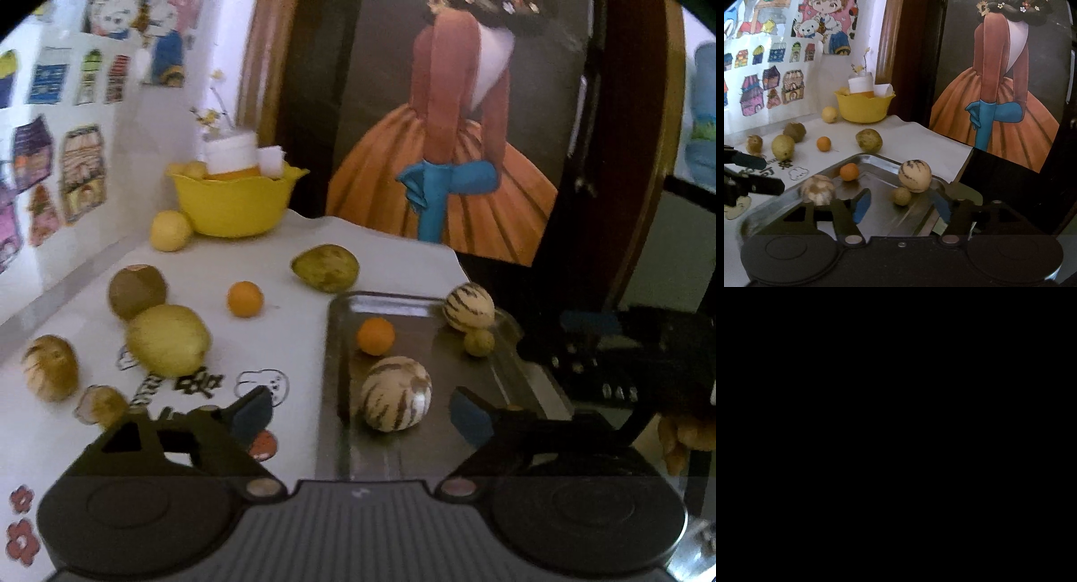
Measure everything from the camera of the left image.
Give the depth of the brown fruit at column 137, row 291 relative to the camera.

244 mm.

How far apart are the brown fruit at column 137, row 291 and the small yellow-green fruit at column 479, row 342 in real space, point to point?

313 mm.

Could you tell me the width of the green mango at column 325, row 267?

70 mm.

What's the distance to the lemon at column 170, row 230 from the camera position?

375 mm.

